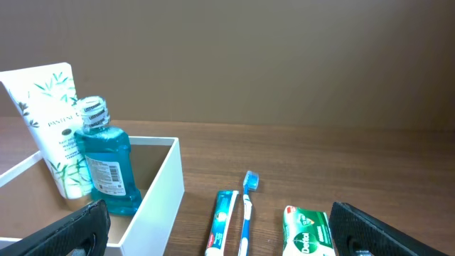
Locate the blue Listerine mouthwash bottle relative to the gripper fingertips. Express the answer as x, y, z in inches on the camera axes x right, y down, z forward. (-6.0, -0.8, 7.4)
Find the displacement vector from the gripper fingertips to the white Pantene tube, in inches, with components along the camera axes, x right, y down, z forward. (-8.9, -3.3, 7.2)
